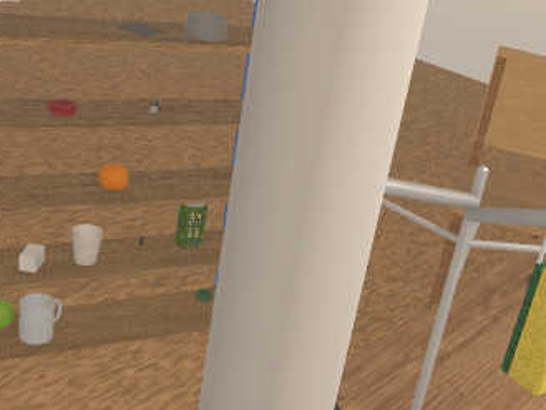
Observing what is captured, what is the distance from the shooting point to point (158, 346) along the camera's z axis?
242.6 cm

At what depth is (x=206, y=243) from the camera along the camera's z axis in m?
2.55

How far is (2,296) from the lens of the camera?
2.54 m

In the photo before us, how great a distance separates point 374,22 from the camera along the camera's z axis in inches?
15.60

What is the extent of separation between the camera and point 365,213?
446 mm
